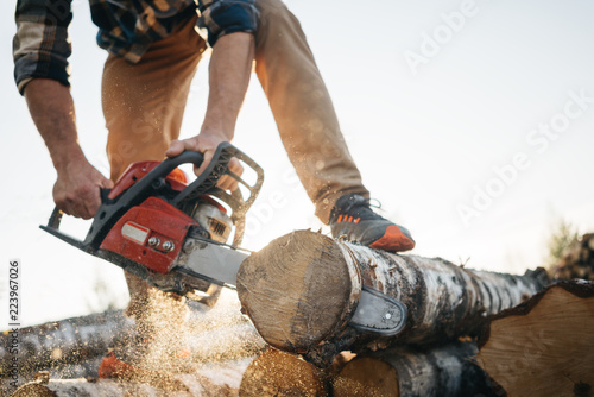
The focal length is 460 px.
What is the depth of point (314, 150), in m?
1.367
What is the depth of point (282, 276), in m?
0.826
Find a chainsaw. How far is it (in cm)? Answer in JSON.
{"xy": [190, 232], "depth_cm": 111.5}
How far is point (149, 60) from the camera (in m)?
1.698
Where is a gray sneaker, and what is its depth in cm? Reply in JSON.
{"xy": [367, 226], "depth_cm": 113.2}
